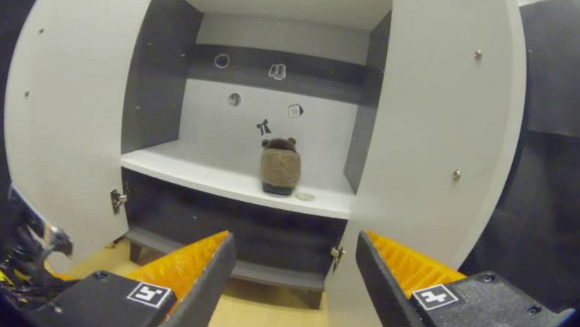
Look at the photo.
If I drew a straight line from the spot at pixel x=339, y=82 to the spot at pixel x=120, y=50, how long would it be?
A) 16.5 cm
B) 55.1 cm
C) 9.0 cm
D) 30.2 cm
B) 55.1 cm
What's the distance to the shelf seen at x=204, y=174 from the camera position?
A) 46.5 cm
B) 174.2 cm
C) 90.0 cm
A) 46.5 cm
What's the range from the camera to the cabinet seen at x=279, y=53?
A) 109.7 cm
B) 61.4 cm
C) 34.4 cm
B) 61.4 cm
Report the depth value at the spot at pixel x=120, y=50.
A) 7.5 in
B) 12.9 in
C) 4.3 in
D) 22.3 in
B) 12.9 in
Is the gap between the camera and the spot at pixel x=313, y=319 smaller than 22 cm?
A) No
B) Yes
A) No
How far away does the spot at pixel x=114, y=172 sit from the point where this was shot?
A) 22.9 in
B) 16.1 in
B) 16.1 in
